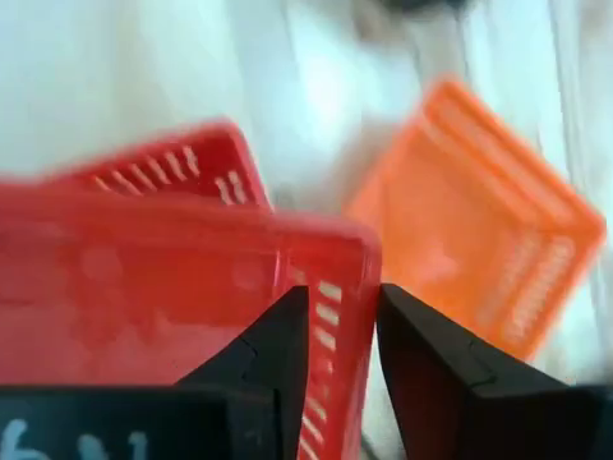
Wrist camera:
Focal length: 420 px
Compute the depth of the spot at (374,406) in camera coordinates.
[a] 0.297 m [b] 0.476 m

a

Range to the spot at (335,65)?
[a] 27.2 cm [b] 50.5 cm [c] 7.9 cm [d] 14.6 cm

a

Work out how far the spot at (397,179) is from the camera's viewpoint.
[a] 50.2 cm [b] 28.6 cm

b

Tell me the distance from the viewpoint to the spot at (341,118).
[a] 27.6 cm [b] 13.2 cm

a

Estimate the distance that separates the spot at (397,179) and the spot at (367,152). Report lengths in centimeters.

2.8 cm

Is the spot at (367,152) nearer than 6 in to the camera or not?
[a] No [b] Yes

a

